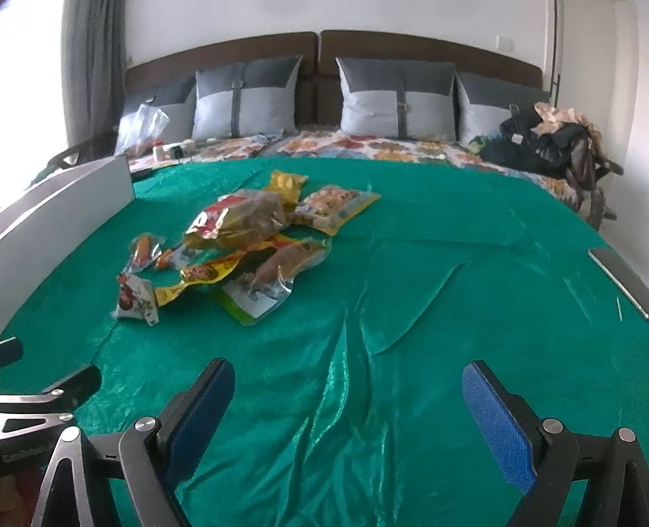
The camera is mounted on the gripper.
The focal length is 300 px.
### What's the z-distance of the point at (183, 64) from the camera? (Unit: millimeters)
1308 mm

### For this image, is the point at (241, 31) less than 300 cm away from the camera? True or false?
true

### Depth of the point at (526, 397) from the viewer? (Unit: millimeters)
165 mm

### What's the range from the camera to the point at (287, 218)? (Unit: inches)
14.4 in

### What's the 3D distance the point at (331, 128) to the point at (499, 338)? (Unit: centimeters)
137.8 cm

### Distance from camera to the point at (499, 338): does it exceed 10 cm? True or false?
true

